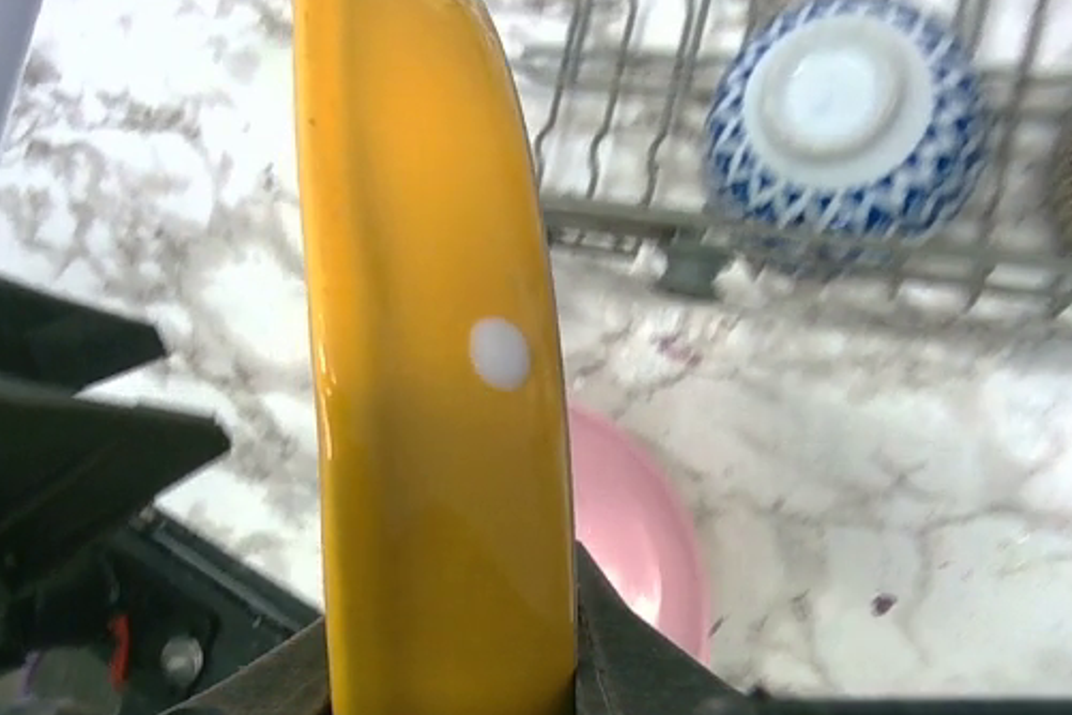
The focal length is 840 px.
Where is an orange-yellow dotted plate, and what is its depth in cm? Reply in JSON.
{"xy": [448, 529], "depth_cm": 7.4}
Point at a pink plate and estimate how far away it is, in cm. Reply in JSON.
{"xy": [634, 523], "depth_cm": 38.4}
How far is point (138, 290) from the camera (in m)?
0.54
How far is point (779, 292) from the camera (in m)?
0.38
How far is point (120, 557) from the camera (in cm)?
53.0
